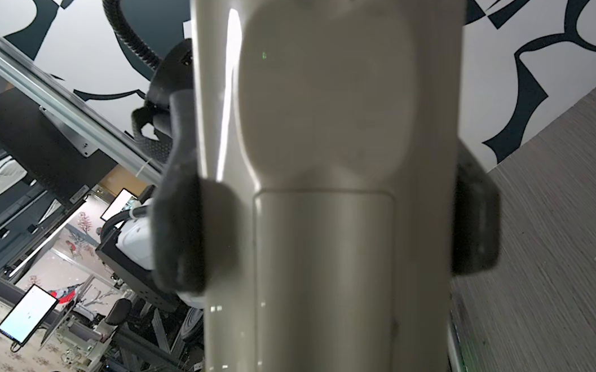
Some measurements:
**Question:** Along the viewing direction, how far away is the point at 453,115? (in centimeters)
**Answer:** Roughly 6.5 centimeters from the viewpoint.

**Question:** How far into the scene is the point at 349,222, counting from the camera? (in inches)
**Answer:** Depth: 2.5 inches.

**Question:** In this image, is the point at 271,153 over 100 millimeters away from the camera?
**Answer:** nope

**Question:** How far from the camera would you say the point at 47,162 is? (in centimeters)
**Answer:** I'd estimate 70.0 centimeters.

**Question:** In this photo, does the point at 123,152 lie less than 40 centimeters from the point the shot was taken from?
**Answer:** nope

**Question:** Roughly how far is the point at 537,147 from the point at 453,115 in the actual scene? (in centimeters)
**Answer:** It's about 54.4 centimeters.

